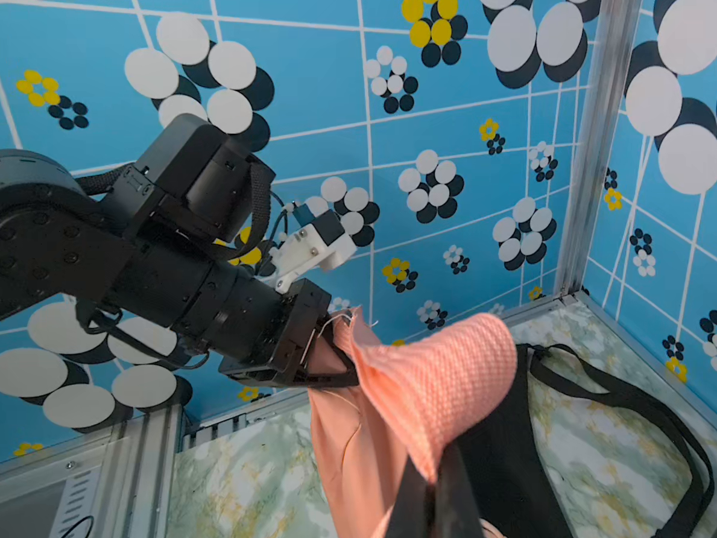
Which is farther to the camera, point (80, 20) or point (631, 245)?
point (631, 245)

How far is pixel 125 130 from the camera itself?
0.469 meters

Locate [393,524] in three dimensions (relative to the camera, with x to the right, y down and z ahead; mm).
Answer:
(7, 40, 71)

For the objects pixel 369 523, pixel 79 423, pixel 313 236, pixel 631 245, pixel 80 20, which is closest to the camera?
pixel 369 523

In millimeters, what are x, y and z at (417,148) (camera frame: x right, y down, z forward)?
(88, -161, 557)

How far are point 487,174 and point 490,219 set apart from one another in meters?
0.080

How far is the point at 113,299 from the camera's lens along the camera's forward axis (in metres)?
0.276

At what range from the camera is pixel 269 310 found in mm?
324

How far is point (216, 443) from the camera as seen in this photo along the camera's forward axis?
2.034 ft

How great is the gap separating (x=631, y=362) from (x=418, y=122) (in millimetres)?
494

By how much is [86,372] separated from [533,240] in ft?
2.349

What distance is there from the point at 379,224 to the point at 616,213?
39.6 cm

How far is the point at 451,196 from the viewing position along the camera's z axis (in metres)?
0.615

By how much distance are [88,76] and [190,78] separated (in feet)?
0.299

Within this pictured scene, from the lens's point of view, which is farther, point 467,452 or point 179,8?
point 467,452

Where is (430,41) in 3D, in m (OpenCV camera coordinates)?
(0.093, -0.269, 0.485)

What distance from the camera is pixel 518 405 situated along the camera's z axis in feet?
1.927

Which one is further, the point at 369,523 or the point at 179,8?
the point at 179,8

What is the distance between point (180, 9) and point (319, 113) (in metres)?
0.167

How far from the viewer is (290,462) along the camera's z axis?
580 mm

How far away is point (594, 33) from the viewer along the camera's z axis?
527 millimetres

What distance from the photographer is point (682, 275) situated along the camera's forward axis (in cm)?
52.6

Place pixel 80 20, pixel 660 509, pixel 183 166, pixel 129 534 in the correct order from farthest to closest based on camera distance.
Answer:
pixel 129 534 > pixel 660 509 > pixel 80 20 > pixel 183 166
